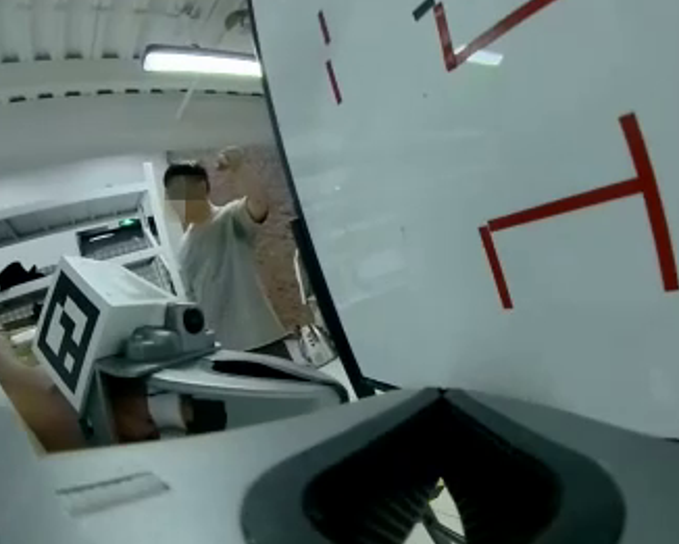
What's the camera's distance to the spot at (471,328), in m? 0.307 metres.
Tell me how far into the scene the spot at (380,434) sits, measured from the camera. Use m. 0.082 metres.
Which object lies further away from the lens, the spot at (503,382) or the spot at (194,142)? The spot at (194,142).
What's the range from the camera to the spot at (219,359), in m? 0.222 metres.
Say the depth of the spot at (417,136). Use m. 0.282 metres.
